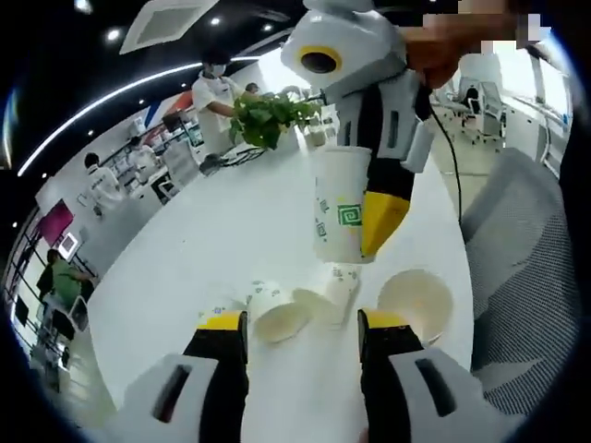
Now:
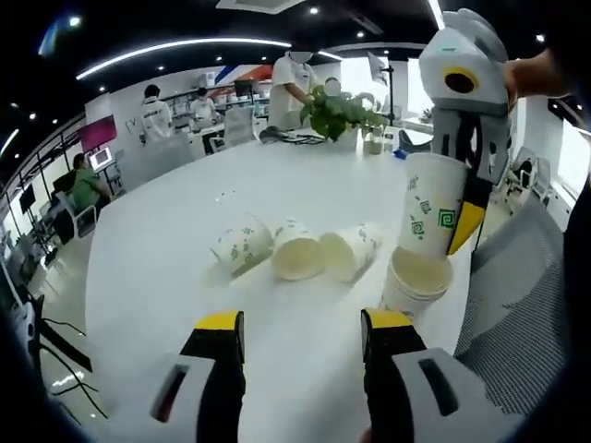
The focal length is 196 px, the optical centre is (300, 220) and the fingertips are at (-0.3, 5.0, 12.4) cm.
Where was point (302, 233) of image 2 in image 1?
[274, 296]
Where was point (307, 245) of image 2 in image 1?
[282, 308]
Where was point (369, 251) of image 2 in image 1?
[351, 285]
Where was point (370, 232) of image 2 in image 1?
[345, 265]
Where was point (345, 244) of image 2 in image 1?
[321, 294]
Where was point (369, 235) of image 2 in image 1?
[344, 270]
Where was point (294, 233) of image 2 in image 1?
[265, 299]
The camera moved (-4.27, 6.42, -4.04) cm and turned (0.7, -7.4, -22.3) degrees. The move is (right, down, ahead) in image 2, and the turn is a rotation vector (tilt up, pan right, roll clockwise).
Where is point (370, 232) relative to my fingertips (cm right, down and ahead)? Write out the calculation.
Same point in image 1: (345, 265)
Lens distortion: small
With the camera's turn undone = (345, 265) rotated by (-0.7, 7.4, 22.3) degrees = (350, 288)
Disparity in y = 288 − 232 = 56 px
Pixels from centre = 288 − 220 = 68 px
Depth = (focal length × move down − pixels from centre × move ahead) ÷ disparity = (196 × 6.42 − 68 × (-4.04)) ÷ 56 = (1258.32 − (-274.72)) ÷ 56 = 1533.04 ÷ 56 = 27.4 cm
Right of the camera ≈ 10.3 cm
Down from the camera ≈ 1.7 cm
Offset = (right, down, depth) − fingertips = (10.3, 1.7, 27.4) − (-0.3, 5.0, 12.4) = (10.6, -3.3, 15.0) cm
Would closing now pinch that exact spot? no
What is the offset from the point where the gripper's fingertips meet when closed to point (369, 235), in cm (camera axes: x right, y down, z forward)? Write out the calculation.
Same point in image 1: (344, 270)
Lens distortion: small
With the camera's turn undone = (344, 270) rotated by (-0.7, 7.4, 22.3) degrees = (347, 293)
Disparity in y = 293 − 235 = 58 px
Pixels from centre = 293 − 220 = 73 px
Depth = (focal length × move down − pixels from centre × move ahead) ÷ disparity = (196 × 6.42 − 73 × (-4.04)) ÷ 58 = (1258.32 − (-294.92)) ÷ 58 = 1553.24 ÷ 58 = 26.8 cm
Right of the camera ≈ 9.9 cm
Down from the camera ≈ 2.1 cm
Offset = (right, down, depth) − fingertips = (9.9, 2.1, 26.8) − (-0.3, 5.0, 12.4) = (10.2, -2.9, 14.4) cm
Would closing now pinch that exact spot? no
